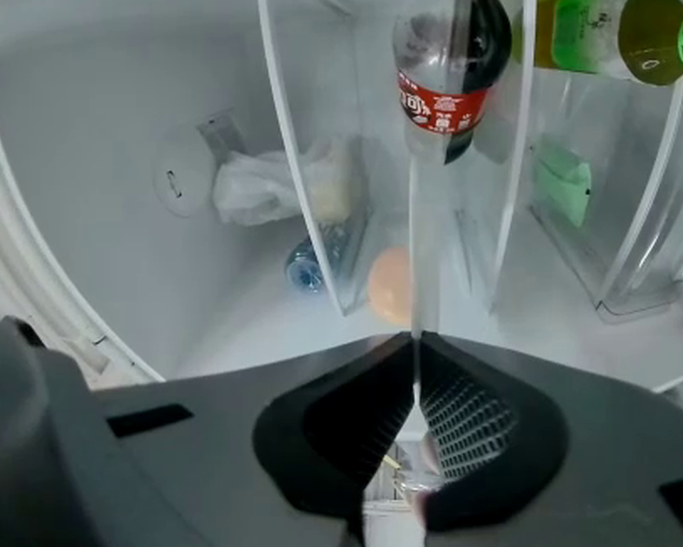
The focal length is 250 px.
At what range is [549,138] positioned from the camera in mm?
305

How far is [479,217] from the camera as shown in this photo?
0.445m

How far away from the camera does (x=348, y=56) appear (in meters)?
0.347

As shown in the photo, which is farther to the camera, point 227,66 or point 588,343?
point 227,66

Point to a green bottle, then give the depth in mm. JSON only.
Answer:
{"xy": [620, 29], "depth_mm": 51}

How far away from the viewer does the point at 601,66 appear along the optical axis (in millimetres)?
88

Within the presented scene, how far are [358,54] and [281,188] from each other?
0.272 m

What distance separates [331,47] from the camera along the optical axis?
34.2 centimetres

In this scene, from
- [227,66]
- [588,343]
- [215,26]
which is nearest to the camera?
[588,343]

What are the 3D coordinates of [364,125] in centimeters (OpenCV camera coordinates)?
(3.2, -27.7, 42.6)

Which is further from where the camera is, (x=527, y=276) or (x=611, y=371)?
(x=527, y=276)

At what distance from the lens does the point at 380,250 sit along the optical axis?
1.495 ft

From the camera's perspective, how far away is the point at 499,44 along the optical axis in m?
0.114

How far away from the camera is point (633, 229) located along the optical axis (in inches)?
6.34

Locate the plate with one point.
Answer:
(413, 244)

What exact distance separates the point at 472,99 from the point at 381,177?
13.05 inches

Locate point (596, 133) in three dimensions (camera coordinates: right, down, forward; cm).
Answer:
(44.2, -23.5, 25.1)

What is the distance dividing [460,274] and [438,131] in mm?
229

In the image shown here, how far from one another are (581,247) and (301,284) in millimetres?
477

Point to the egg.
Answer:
(390, 286)
